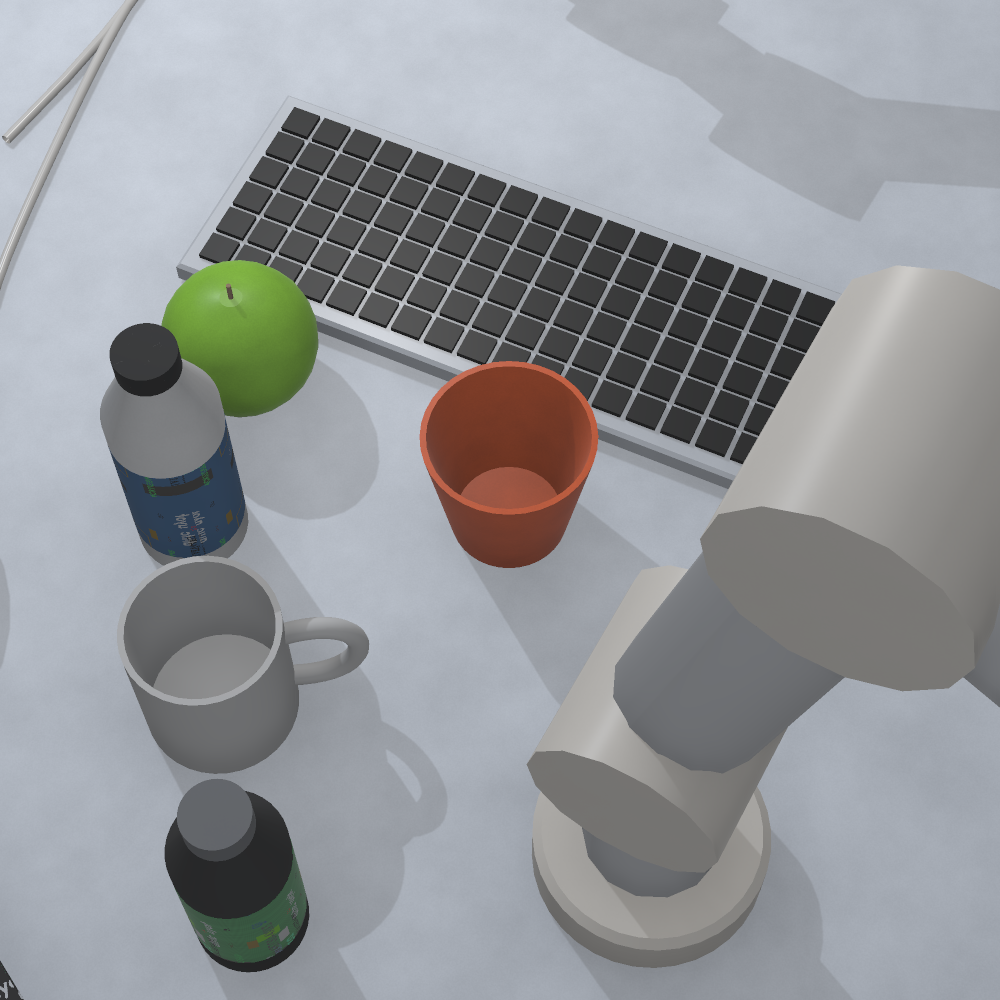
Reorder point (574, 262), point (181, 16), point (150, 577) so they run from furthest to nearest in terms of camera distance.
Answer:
point (181, 16) → point (574, 262) → point (150, 577)

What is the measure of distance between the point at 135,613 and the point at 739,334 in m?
0.349

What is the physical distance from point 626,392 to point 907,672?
18.99 inches

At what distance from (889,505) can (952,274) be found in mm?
77

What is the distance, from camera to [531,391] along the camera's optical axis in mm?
971

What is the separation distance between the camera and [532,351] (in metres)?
1.041

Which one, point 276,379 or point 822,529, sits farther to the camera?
point 276,379

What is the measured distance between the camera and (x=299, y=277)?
41.91 inches

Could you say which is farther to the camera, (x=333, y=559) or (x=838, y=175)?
(x=838, y=175)

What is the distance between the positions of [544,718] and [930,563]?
1.514 feet

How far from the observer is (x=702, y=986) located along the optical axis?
893 mm

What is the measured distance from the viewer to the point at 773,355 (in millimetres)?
1039

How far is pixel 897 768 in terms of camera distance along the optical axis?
3.093 ft

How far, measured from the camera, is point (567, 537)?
1003mm

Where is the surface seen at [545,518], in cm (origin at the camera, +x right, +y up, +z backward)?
(2.1, -0.9, -93.7)

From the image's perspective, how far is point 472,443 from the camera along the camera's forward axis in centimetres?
99.5

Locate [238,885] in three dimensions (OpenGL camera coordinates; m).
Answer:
(-0.106, -0.156, -0.810)
